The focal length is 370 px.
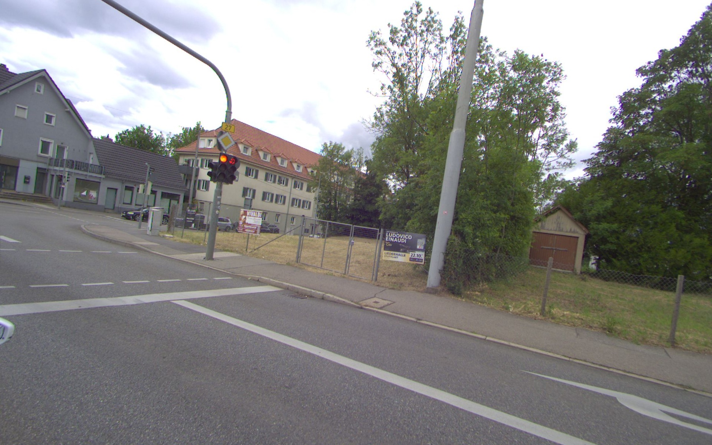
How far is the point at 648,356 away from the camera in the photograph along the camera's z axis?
6259 millimetres

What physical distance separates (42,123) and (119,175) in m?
7.62

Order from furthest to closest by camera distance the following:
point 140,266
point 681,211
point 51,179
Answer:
point 51,179 → point 681,211 → point 140,266

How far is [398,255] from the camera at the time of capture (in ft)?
34.9

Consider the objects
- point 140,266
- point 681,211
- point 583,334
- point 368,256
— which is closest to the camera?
point 583,334

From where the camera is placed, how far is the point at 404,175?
28.5 meters

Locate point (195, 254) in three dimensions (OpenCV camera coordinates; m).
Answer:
(-5.46, 0.70, 12.30)

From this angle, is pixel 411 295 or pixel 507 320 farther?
pixel 411 295

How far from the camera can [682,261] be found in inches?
739

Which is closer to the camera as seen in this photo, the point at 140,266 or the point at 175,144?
the point at 140,266

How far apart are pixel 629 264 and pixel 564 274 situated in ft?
11.7

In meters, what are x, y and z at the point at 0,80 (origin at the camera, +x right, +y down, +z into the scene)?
(-34.55, -14.17, 35.47)

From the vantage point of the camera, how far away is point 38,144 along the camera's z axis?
35072 mm

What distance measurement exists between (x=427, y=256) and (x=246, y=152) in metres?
45.9

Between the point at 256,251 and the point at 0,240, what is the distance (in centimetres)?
713

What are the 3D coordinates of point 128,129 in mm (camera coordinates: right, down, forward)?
(-31453, -13585, 50345)

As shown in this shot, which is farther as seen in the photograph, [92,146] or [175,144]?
[175,144]

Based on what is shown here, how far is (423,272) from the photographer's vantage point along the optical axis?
41.2 ft

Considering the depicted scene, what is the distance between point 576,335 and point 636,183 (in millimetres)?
18300

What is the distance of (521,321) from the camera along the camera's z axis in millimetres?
7717

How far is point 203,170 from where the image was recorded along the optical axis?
165 feet

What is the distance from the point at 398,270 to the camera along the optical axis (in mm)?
13158

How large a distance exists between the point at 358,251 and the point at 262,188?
39.7 meters
